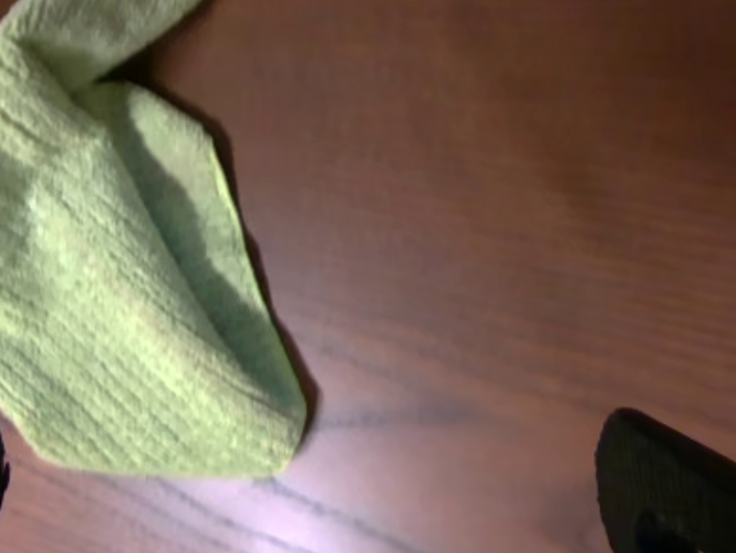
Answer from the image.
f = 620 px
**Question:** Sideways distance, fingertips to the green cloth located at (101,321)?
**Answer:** 8.2 centimetres left

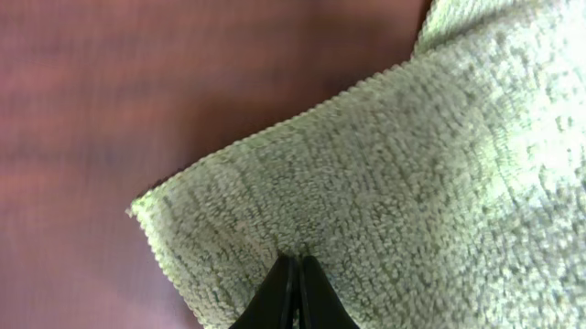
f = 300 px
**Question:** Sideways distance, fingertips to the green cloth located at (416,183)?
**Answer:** 3.7 centimetres right

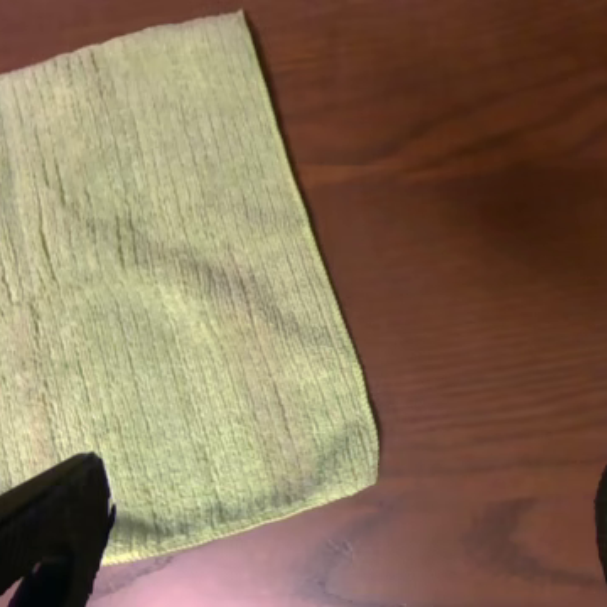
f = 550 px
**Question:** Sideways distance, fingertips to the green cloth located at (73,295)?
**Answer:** 16.0 centimetres left

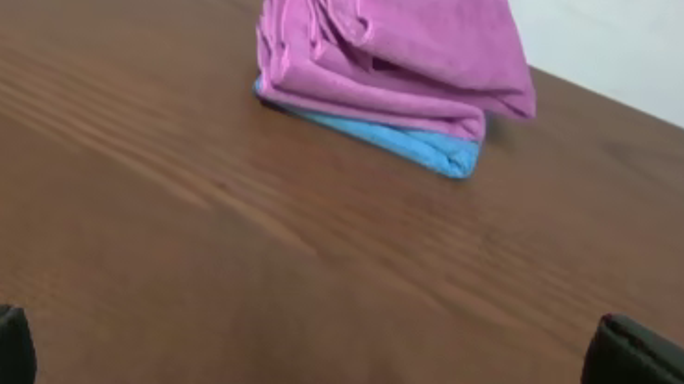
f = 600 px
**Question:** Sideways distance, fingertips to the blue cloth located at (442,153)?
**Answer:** 9.2 centimetres right

